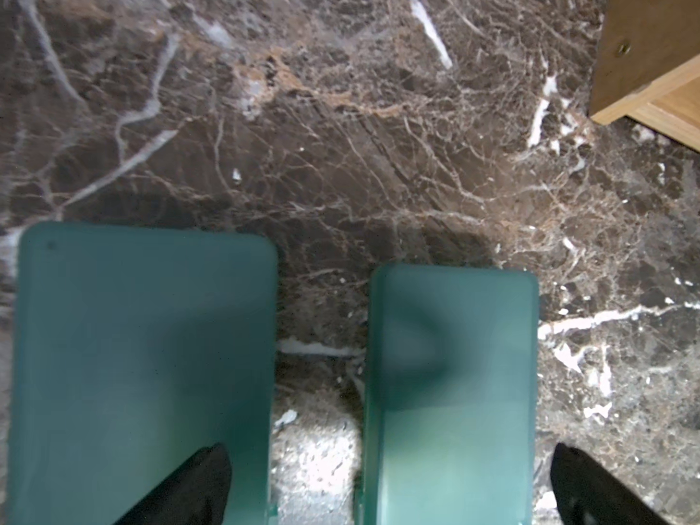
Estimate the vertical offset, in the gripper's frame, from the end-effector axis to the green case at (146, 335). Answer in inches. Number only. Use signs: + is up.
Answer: 1.2
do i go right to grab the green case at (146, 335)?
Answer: no
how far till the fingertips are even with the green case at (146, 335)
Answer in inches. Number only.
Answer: 0.7
